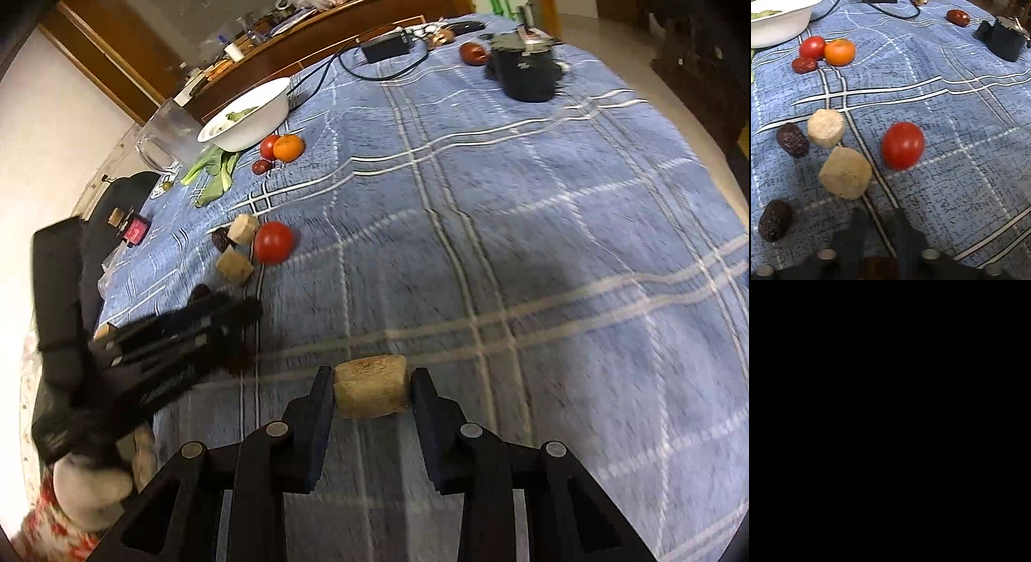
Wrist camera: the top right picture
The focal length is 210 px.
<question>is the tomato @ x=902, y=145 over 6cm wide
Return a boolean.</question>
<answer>False</answer>
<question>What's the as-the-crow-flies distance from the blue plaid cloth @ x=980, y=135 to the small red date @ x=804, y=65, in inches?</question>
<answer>7.2</answer>
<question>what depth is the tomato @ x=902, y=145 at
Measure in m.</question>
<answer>0.130</answer>
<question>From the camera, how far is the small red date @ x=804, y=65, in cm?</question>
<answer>18.8</answer>
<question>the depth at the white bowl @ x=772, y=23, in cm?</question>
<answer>17.9</answer>
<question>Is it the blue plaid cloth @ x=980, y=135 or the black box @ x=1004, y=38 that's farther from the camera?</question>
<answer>black box</answer>
